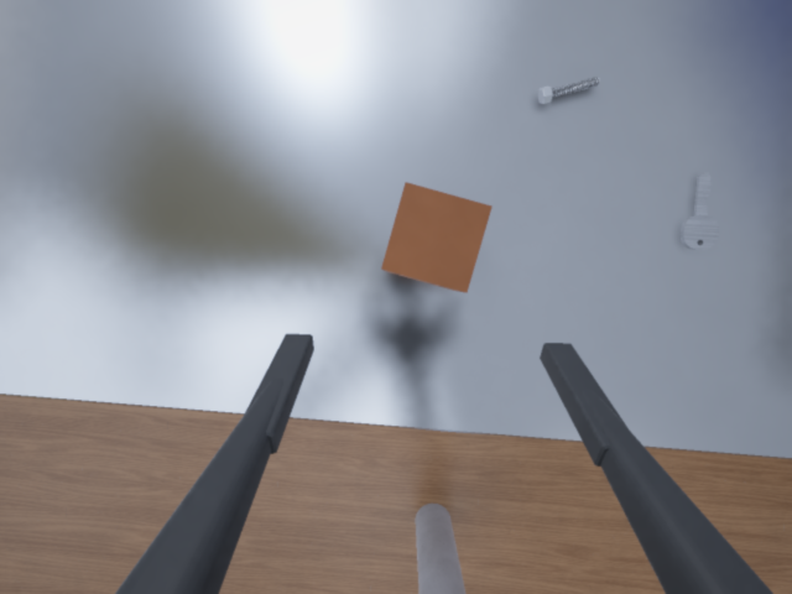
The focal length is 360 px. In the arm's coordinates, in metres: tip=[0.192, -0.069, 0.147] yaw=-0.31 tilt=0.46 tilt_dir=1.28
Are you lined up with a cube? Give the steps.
Cube: pixel (436, 238)
Spot straight below the gripper: (414, 312)
Offset right in the image ≈ 0.009 m
Offset up in the image ≈ 0.047 m
Image right, in the arm's axes = (cos(yaw), sin(yaw)) = (cos(-0.31), sin(-0.31)) = (0.952, -0.305)
Image up, in the arm's axes = (-sin(yaw), cos(yaw)) = (0.305, 0.952)
Move = offset right × image right + offset up × image up = 0.009 × (0.952, -0.305) + 0.047 × (0.305, 0.952) = (0.023, 0.042) m
Goal = tip + move = (0.192, -0.069) + (0.023, 0.042) = (0.215, -0.027) m
Length of the move = √(0.023² + 0.042²) = 0.048 m
Lined up (within 0.02 m)? 0.048 ≥ 0.02, so no
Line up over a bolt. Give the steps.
Bolt: pixel (566, 89)
Spot straight below the gripper: (414, 312)
Offset right in the image ≈ 0.096 m
Offset up in the image ≈ 0.154 m
Image right, in the arm's axes = (cos(yaw), sin(yaw)) = (cos(-0.31), sin(-0.31)) = (0.952, -0.305)
Image up, in the arm's axes = (-sin(yaw), cos(yaw)) = (0.305, 0.952)
Move = offset right × image right + offset up × image up = 0.096 × (0.952, -0.305) + 0.154 × (0.305, 0.952) = (0.138, 0.117) m
Goal = tip + move = (0.192, -0.069) + (0.138, 0.117) = (0.330, 0.048) m
Length of the move = √(0.138² + 0.117²) = 0.181 m
Lined up before moving (within 0.02 m)? 0.181 ≥ 0.02, so no
